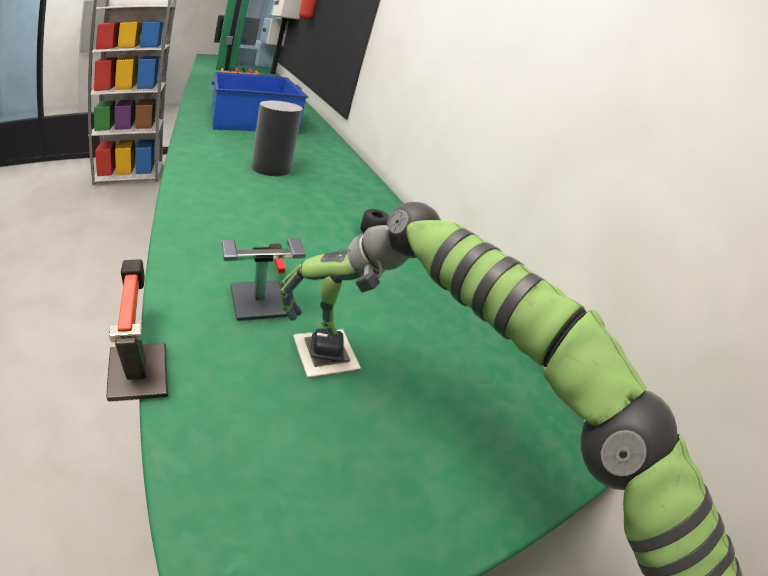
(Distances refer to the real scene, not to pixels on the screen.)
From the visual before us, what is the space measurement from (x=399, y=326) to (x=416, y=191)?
619 mm

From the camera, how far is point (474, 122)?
99.2 cm

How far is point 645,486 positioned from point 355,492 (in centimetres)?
39.6

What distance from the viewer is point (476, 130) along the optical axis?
989mm

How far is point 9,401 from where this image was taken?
3.340 feet

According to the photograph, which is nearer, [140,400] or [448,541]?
[448,541]

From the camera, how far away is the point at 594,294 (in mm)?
712

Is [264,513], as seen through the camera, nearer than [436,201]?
Yes

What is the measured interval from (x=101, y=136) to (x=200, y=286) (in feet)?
9.751

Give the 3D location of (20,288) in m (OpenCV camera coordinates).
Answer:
(-2.046, 0.003, 1.456)

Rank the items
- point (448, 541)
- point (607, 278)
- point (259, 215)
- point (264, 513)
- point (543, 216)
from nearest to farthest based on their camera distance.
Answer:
point (264, 513) → point (448, 541) → point (607, 278) → point (543, 216) → point (259, 215)

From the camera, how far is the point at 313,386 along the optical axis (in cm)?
64.2

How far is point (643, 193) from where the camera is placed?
1.938ft

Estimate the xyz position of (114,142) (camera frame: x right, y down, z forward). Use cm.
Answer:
(-227.0, -122.5, 249.3)

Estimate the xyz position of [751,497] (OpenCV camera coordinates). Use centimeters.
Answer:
(64.5, 36.7, 37.0)

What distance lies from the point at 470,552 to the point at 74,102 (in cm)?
647.0

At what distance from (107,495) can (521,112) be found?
1775 mm

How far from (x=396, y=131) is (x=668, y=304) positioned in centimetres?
112.2

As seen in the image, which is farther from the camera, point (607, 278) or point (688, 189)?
point (607, 278)

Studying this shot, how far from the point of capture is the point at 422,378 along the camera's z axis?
2.376 ft

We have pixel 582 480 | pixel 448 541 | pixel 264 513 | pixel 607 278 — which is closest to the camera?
pixel 264 513

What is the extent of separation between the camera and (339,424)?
595mm

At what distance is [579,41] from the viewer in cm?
64.8
